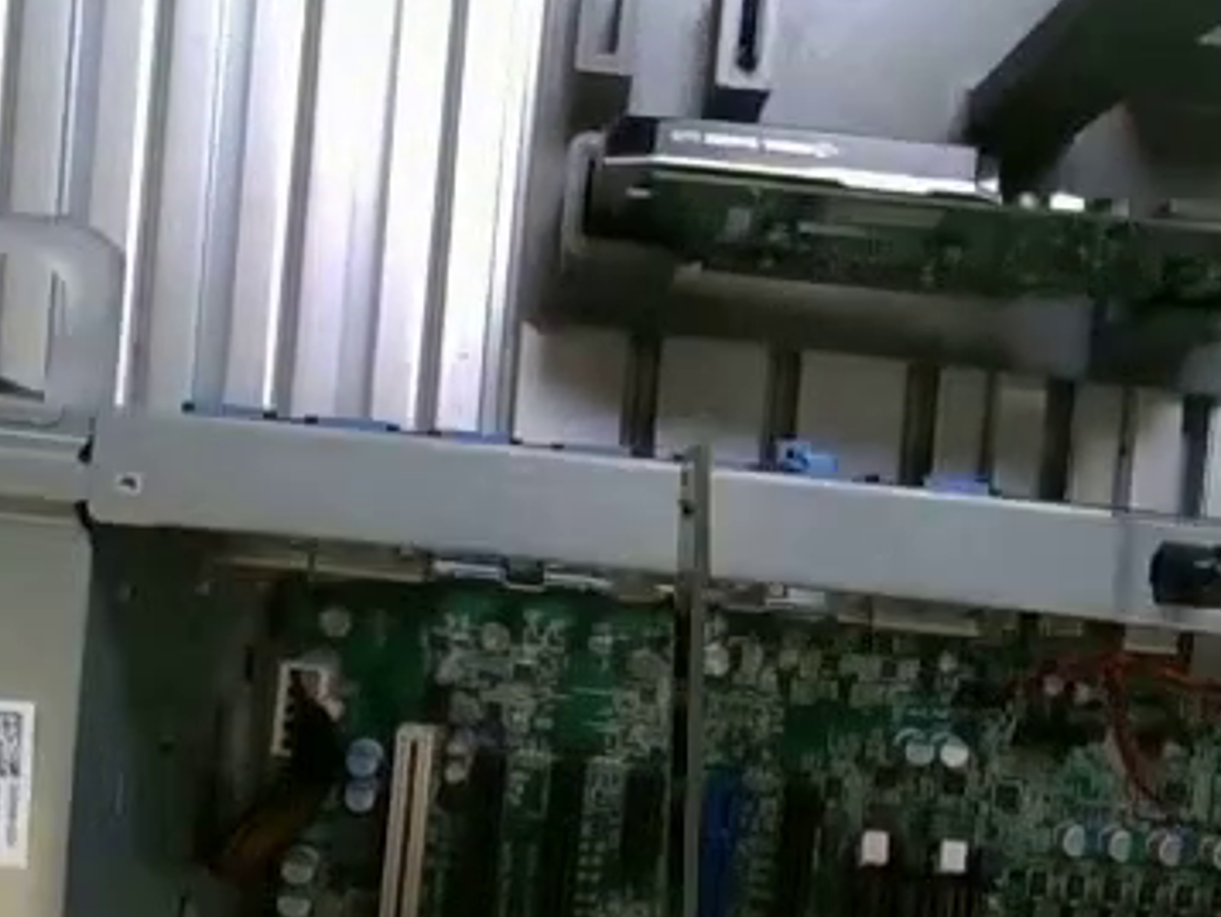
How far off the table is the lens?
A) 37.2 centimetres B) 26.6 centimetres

A) 37.2 centimetres

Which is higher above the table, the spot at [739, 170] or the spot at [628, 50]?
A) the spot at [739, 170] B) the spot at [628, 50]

A) the spot at [739, 170]

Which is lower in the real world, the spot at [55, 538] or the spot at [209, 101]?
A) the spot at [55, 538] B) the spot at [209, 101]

B) the spot at [209, 101]

